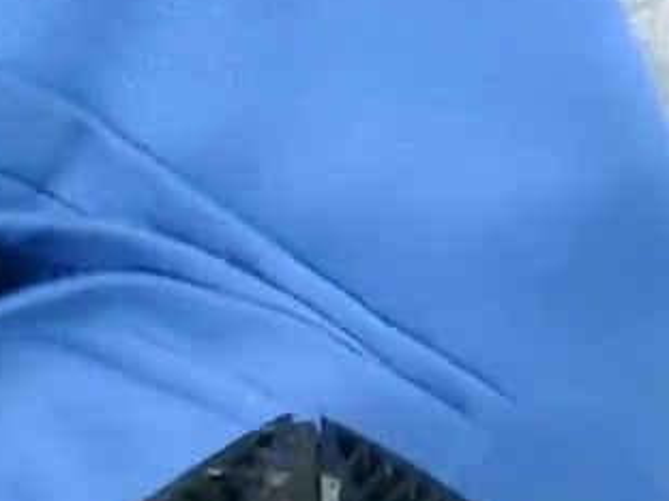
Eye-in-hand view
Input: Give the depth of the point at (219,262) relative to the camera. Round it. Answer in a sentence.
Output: That's 0.15 meters.
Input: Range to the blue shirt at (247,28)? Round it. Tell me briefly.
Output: About 0.14 meters from the camera.
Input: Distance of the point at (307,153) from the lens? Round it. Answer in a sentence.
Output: It's roughly 0.15 meters from the lens.
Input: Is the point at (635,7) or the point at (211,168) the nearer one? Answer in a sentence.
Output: The nearer one is the point at (211,168).
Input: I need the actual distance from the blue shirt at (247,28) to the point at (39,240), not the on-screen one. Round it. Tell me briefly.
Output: Around 0.04 meters, point to point.
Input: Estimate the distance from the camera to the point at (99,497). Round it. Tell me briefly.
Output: Close to 0.15 meters.
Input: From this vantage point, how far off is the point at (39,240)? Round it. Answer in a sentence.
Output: The depth is 0.14 meters.
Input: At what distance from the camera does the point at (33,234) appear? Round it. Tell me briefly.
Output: About 0.14 meters from the camera.
